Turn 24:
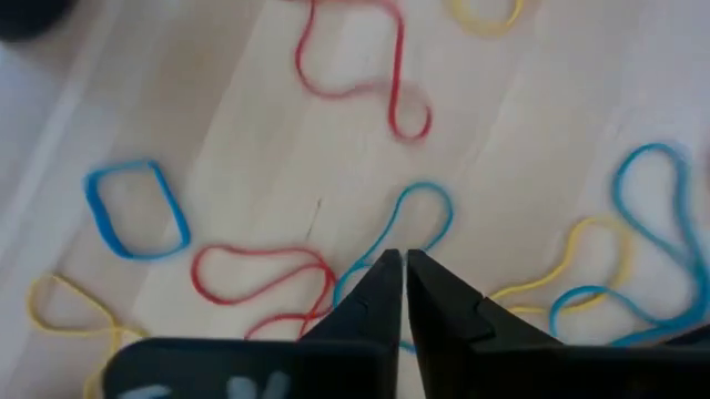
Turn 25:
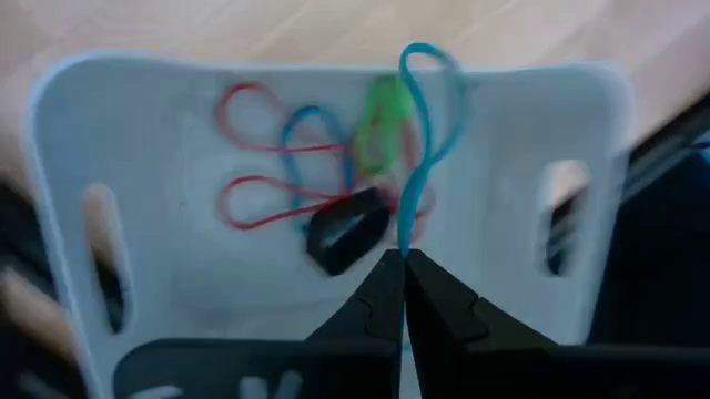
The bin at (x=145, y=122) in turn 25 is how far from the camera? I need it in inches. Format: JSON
{"answer_in": 6.6}
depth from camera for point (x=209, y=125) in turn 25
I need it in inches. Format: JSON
{"answer_in": 6.9}
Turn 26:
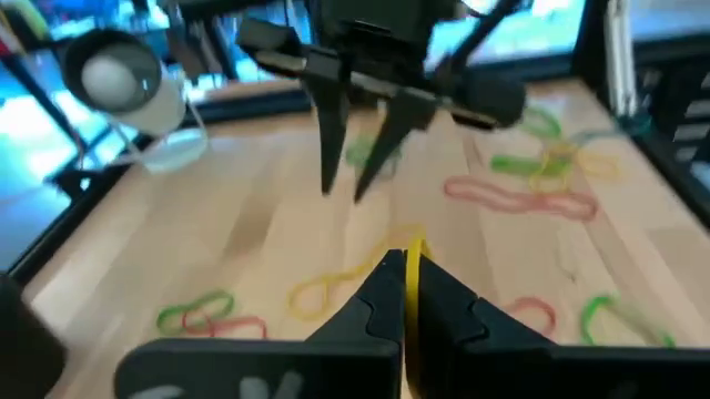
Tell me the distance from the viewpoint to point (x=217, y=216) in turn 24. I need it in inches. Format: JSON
{"answer_in": 7.5}
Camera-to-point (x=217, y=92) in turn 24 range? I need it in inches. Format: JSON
{"answer_in": 7.8}
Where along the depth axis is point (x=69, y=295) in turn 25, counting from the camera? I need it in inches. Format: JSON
{"answer_in": 4.2}
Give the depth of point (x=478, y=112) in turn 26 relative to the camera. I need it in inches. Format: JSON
{"answer_in": 8.7}
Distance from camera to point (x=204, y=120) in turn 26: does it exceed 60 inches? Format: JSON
{"answer": false}
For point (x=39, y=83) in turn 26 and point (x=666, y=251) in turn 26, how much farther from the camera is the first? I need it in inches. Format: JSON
{"answer_in": 85.9}
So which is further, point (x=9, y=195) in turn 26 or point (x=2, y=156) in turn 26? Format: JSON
{"answer": "point (x=2, y=156) in turn 26"}
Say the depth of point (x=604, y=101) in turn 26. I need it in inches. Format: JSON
{"answer_in": 19.1}
